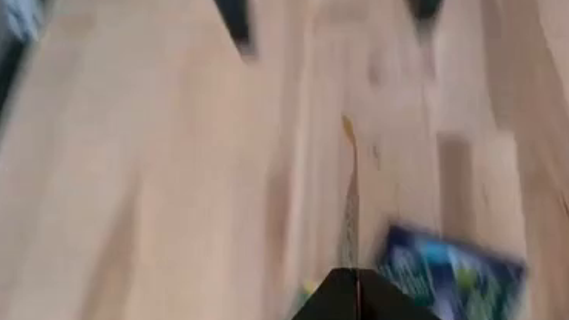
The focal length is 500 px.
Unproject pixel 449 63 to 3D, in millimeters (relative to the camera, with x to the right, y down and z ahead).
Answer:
(106, -62, 320)

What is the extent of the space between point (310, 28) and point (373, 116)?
89 mm

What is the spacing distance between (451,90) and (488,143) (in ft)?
0.145

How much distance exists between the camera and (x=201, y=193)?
1.036ft

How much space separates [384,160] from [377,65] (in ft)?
0.237

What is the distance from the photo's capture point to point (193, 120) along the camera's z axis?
0.345 m

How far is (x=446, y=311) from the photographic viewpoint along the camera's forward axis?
0.241 meters

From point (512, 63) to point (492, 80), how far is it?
1.8 cm

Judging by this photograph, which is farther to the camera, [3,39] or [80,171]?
[3,39]

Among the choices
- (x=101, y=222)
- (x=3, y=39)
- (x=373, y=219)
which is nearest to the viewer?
(x=373, y=219)

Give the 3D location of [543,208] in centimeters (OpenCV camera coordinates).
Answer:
(14.1, 2.6, 26.0)

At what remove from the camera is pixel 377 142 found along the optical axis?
304 millimetres

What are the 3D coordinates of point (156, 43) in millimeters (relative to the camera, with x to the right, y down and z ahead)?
(-96, -87, 390)

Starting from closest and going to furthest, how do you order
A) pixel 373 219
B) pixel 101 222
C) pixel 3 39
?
pixel 373 219 < pixel 101 222 < pixel 3 39

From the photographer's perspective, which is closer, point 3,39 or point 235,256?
point 235,256

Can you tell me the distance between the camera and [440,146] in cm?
29.3

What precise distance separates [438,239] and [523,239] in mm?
44

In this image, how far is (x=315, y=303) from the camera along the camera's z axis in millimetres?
83

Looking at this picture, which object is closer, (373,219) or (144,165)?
(373,219)

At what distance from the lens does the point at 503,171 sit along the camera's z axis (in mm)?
276

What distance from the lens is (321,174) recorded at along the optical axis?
0.302 meters

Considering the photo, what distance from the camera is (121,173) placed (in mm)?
338

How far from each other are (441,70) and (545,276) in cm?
14.3
